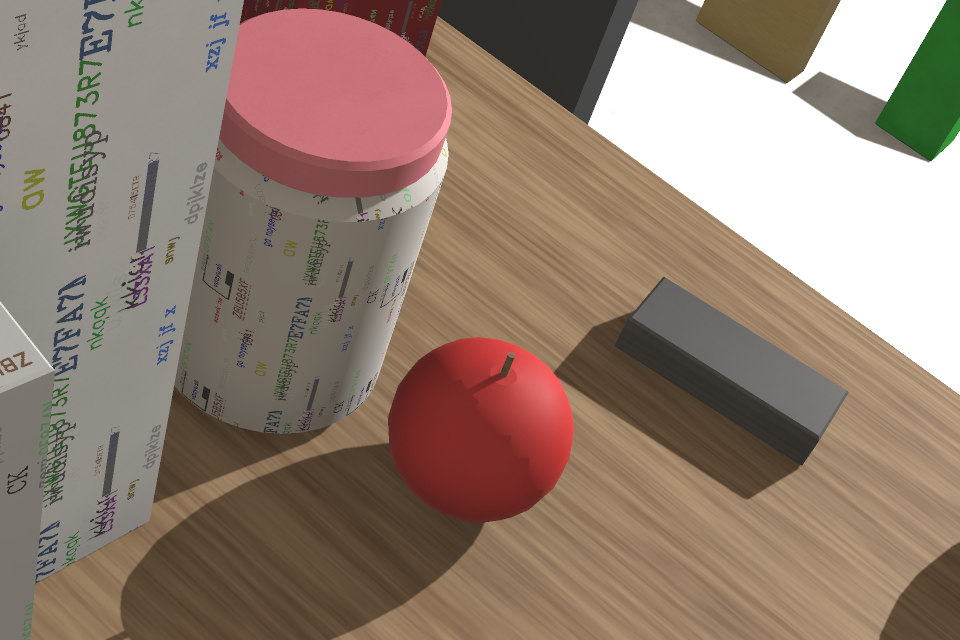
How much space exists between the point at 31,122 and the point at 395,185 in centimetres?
15.1

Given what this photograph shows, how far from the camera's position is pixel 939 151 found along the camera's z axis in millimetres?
2132

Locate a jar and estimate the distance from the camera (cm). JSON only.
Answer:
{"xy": [311, 219], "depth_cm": 45.7}

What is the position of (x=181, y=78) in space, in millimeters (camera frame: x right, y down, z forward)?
(-70, -57, 355)

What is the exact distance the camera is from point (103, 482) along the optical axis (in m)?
0.461

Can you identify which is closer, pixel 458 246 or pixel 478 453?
pixel 478 453

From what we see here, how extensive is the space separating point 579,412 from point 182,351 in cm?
15.7

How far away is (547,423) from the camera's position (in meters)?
0.504

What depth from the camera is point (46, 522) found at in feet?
1.487

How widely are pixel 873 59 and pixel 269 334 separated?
6.384ft

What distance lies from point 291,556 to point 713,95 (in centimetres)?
169.2

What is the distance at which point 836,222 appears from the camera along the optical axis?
1984 mm

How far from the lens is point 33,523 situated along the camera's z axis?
0.353 meters

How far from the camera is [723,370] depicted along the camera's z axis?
23.41 inches

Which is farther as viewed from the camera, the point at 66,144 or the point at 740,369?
the point at 740,369

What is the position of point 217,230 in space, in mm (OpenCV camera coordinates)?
(-82, -28, 474)

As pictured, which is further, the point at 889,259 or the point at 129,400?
the point at 889,259

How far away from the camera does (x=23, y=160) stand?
335mm
